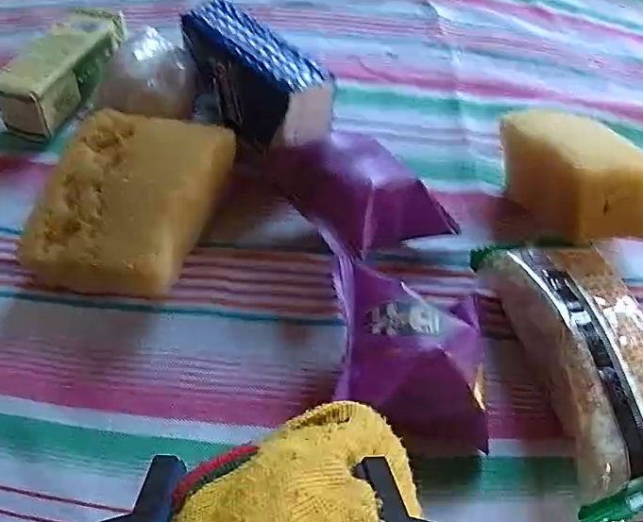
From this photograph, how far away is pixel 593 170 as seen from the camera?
0.642ft

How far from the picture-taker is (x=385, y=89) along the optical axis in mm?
281

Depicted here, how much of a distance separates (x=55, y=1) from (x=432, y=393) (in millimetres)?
326

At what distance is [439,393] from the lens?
0.529 feet

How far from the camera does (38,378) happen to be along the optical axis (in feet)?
0.578

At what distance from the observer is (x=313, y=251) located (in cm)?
21.8

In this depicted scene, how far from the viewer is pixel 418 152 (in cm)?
25.7

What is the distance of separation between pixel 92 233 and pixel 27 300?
0.040 m

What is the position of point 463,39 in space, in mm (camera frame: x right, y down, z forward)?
(84, -130, 314)

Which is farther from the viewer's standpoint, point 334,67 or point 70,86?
point 334,67

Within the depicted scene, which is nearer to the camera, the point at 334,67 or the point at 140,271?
the point at 140,271

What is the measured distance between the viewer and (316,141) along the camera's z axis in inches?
8.23

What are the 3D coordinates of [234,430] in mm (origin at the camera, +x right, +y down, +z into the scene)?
(-27, 53, 174)

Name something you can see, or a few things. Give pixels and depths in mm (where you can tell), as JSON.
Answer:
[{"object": "sponge wedge", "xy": [588, 175], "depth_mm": 195}, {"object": "long cracker packet", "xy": [602, 359], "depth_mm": 167}, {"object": "yellow sponge block", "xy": [126, 198], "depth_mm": 187}, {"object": "green carton", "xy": [59, 71], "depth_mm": 230}, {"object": "blue box", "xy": [258, 71], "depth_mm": 203}, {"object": "clear ball", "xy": [151, 71]}]

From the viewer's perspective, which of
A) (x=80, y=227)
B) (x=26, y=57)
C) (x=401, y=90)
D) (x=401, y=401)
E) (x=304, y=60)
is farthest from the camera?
(x=401, y=90)

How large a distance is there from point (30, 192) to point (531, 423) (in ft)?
0.710

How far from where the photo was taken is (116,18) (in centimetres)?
25.6
